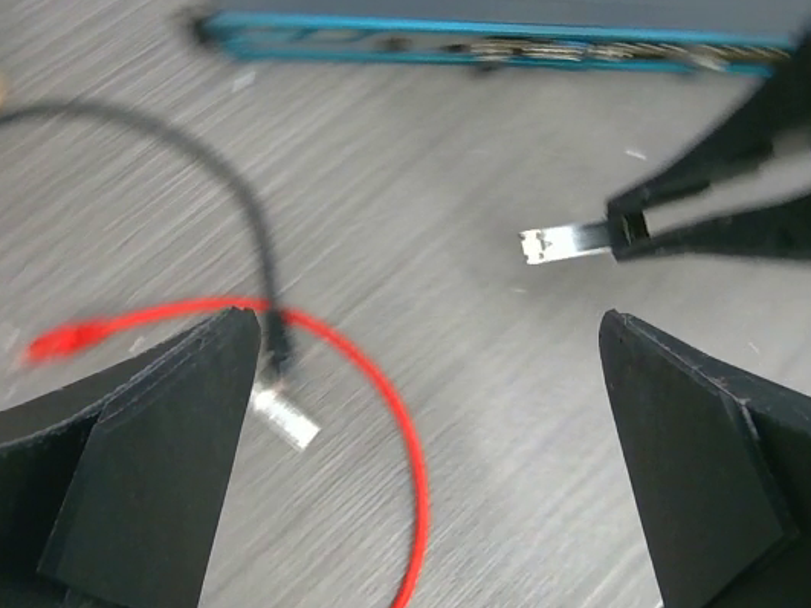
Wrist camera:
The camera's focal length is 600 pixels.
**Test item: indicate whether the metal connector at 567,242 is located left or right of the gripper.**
Easy: right.

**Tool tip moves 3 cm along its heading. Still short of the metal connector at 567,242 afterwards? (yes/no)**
yes

